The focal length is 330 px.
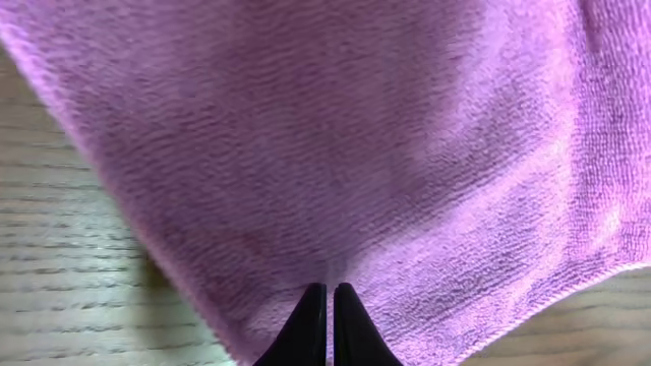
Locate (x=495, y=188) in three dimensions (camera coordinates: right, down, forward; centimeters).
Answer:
(5.7, 0.2, 11.3)

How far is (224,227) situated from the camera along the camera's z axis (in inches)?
3.49

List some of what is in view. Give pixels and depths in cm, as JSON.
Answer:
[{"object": "cloth", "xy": [336, 132], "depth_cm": 9.3}]

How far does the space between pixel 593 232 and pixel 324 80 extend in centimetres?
12.3

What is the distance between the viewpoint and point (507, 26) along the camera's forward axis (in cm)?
10.2

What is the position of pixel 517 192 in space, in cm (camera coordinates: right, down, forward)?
(6.7, 0.3, 11.7)

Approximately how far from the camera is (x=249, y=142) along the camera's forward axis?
8.6cm

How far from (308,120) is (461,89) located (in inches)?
1.93

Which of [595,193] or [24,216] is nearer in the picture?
[24,216]

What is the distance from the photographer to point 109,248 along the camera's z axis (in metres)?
0.09

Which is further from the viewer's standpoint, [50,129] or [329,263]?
[329,263]

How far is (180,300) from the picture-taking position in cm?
9.3

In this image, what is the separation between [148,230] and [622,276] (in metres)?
0.19

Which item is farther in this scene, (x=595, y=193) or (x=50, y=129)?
(x=595, y=193)

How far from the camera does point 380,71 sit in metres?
0.09

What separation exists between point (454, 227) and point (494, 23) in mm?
65

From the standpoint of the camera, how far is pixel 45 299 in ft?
0.27

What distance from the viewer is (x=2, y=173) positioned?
75mm
